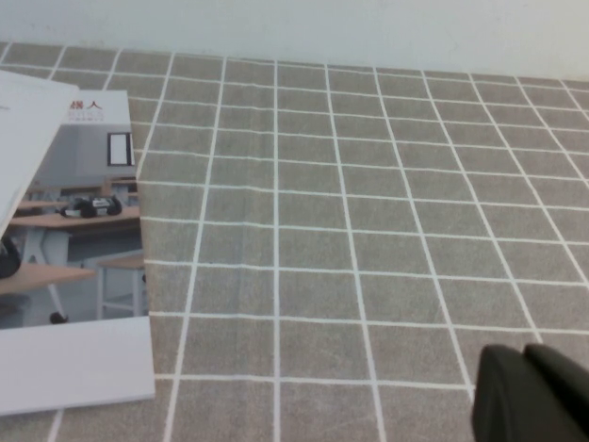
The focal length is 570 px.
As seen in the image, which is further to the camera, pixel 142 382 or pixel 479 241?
pixel 479 241

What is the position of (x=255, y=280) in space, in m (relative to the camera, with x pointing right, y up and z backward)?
(-0.023, -0.035, -0.332)

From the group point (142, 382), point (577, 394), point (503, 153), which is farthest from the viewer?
point (503, 153)

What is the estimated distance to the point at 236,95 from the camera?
0.504 meters

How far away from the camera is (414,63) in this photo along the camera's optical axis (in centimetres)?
57.8

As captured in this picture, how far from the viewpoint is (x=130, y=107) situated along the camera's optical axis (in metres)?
0.468

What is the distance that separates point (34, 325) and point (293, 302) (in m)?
0.133

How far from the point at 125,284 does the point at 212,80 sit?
10.44 inches

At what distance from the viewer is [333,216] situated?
38.6 cm

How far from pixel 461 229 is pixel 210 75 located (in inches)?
10.71

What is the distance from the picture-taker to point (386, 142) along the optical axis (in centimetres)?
46.9

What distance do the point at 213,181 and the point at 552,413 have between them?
1.096 ft

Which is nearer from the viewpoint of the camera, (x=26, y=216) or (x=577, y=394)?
(x=577, y=394)

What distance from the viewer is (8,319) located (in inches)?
11.09

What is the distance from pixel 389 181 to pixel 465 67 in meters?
0.227

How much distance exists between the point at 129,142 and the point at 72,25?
0.191 metres

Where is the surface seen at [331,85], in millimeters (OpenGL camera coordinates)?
(34, 127, -538)

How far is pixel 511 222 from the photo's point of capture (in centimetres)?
40.0

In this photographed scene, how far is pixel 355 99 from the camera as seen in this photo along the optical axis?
521 mm

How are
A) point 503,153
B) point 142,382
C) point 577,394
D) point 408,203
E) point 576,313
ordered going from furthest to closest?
point 503,153 → point 408,203 → point 576,313 → point 142,382 → point 577,394

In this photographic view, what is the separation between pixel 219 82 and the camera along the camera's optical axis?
519 millimetres

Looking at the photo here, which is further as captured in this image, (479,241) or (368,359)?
(479,241)

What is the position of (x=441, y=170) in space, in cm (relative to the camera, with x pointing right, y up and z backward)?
(11.3, 3.9, -44.4)
